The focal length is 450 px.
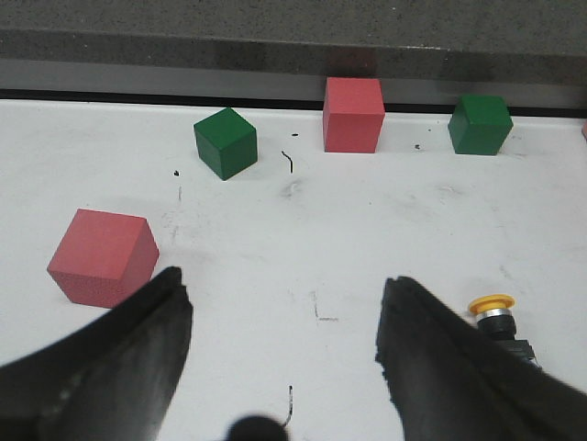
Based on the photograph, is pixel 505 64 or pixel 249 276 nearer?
pixel 249 276

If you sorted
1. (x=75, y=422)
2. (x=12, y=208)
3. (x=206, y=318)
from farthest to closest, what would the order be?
(x=12, y=208) > (x=206, y=318) > (x=75, y=422)

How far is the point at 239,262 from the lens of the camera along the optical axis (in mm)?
424

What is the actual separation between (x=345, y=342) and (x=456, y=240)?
159mm

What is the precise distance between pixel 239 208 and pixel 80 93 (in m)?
0.266

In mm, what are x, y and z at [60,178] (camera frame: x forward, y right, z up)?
(475, -245, 22)

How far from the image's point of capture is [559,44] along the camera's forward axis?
503 mm

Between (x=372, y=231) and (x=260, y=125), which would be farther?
(x=260, y=125)

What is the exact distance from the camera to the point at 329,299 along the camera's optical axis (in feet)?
1.329

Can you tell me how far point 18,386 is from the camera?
0.212ft

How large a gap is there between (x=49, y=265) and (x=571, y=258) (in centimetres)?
46.9

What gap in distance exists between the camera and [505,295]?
1.243 ft

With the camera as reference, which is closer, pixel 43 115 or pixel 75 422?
pixel 75 422

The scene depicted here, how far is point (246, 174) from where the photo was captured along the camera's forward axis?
0.491 metres

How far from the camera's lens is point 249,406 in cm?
34.7

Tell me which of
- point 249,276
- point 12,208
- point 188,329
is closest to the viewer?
point 188,329

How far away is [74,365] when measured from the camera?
2.77 inches

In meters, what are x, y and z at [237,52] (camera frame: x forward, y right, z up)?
(0.496, -0.063, 0.161)

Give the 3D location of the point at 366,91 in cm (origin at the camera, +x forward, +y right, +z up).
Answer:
(49.2, 7.9, 11.8)

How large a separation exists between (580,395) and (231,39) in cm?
47.5

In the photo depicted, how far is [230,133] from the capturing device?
0.459 meters

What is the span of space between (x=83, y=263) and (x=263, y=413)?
0.589 feet

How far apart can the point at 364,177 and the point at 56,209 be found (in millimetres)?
319
